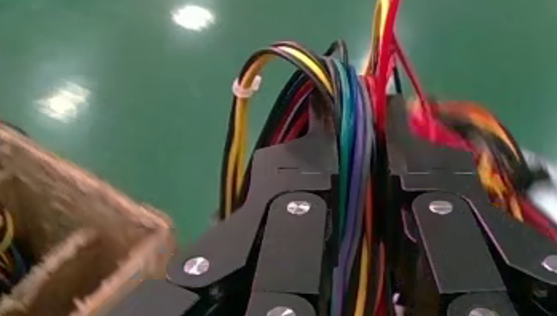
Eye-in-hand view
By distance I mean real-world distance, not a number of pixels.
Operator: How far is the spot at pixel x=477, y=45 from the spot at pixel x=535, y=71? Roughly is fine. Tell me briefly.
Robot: Best guess: 0.2 metres.
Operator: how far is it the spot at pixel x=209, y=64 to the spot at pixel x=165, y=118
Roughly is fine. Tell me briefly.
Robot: It comes to 0.3 metres.
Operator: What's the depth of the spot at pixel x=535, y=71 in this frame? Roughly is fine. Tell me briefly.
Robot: 2.4 metres.
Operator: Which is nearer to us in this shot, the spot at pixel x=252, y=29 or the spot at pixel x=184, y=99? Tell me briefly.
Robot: It looks like the spot at pixel x=184, y=99 is nearer.
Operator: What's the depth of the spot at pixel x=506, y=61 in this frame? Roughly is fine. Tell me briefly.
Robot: It's roughly 2.5 metres from the lens.
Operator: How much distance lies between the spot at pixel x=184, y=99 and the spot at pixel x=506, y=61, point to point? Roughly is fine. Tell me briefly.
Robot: ~1.2 metres
